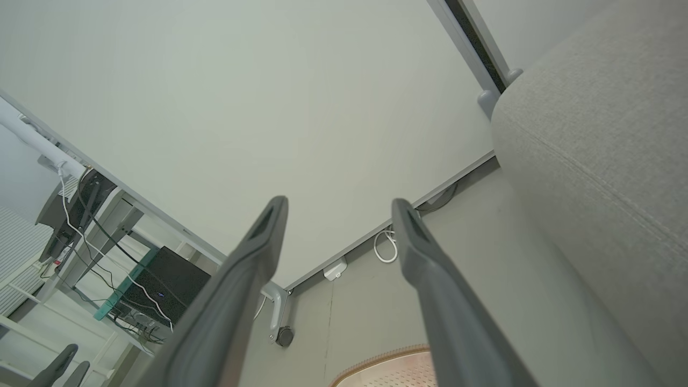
Point <322, 253> lies at roughly 954 mm from the camera.
The camera sees point <357, 345> at a depth of 716 mm.
Going straight from point <357, 345> to point <315, 28> covers 810 mm.
